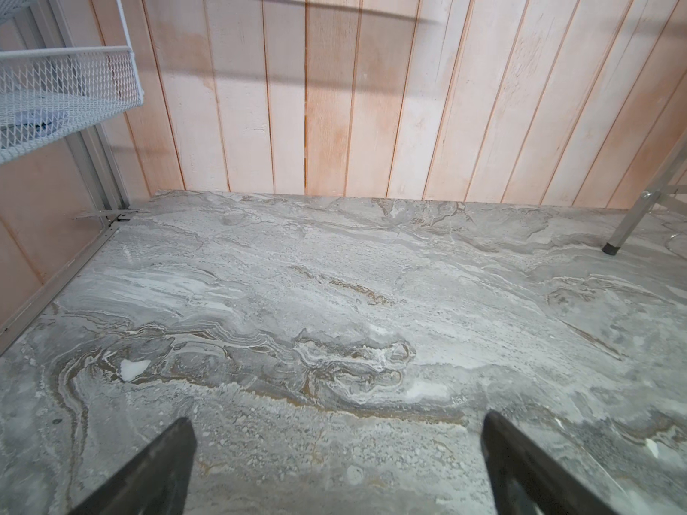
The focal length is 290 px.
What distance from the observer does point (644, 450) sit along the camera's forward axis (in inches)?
8.06

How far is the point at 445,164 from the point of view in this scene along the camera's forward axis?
1.568ft

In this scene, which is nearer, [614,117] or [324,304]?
[324,304]

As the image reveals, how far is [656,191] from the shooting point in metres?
0.356

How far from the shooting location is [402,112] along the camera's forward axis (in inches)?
16.97

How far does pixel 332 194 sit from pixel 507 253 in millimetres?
272

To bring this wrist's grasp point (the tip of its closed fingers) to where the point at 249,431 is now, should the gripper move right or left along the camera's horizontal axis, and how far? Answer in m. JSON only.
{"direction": "left", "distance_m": 0.061}

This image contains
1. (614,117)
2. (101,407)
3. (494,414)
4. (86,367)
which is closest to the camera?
(494,414)

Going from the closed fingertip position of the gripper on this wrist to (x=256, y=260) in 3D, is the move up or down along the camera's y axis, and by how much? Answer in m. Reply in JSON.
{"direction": "up", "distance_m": 0.049}

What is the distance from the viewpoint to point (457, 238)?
1.336 ft

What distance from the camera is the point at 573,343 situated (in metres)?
0.276

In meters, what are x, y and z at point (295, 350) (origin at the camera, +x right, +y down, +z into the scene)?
(-0.041, 0.074, 0.242)

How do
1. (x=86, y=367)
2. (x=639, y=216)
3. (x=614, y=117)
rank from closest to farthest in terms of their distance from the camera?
(x=86, y=367), (x=639, y=216), (x=614, y=117)

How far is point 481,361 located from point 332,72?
0.375 meters

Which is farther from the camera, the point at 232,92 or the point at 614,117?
the point at 614,117

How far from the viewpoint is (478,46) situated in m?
0.400

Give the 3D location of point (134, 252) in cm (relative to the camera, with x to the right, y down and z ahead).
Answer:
(-23.7, -0.5, 32.3)

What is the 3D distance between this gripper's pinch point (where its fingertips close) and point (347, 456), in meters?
0.113

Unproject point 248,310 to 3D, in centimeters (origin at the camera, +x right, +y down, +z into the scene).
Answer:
(-9.1, 4.7, 27.3)

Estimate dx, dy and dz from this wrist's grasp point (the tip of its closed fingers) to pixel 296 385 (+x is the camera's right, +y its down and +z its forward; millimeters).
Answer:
(-34, 38, 125)

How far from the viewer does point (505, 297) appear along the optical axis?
31.9 centimetres

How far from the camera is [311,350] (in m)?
0.244

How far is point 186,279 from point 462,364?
0.277 m

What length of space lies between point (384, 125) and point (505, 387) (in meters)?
0.355

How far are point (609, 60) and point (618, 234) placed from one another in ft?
0.774
